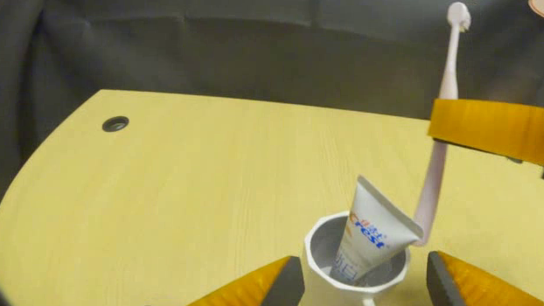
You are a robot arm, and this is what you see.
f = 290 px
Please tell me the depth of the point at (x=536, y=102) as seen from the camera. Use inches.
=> 19.4 inches from the camera.
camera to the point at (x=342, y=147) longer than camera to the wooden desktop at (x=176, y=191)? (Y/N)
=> Y
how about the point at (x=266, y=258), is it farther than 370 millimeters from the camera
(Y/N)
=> N
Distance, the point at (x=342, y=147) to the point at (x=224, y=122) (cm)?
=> About 22.5 centimeters apart.
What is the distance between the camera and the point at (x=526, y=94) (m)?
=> Looks like 0.492 meters.
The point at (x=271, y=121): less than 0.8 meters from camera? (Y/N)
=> Y
